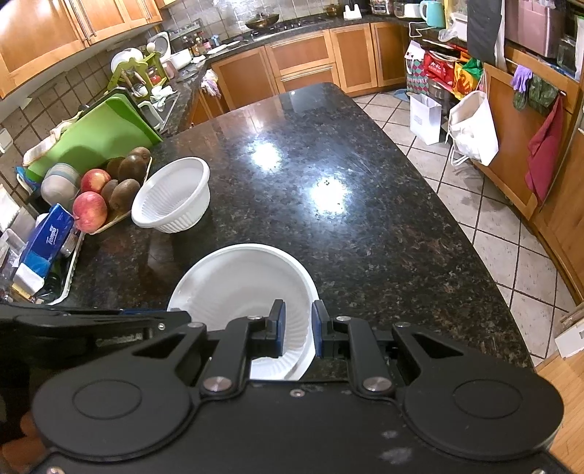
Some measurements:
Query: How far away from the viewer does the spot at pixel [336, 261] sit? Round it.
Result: 29 centimeters from the camera.
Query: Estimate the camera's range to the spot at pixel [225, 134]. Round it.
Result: 54 centimeters or so.
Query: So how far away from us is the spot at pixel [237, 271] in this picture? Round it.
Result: That's 21 centimeters.
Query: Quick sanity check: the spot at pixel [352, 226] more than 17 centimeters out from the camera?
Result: yes
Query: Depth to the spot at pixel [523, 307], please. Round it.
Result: The spot at pixel [523, 307] sits about 104 centimeters away.
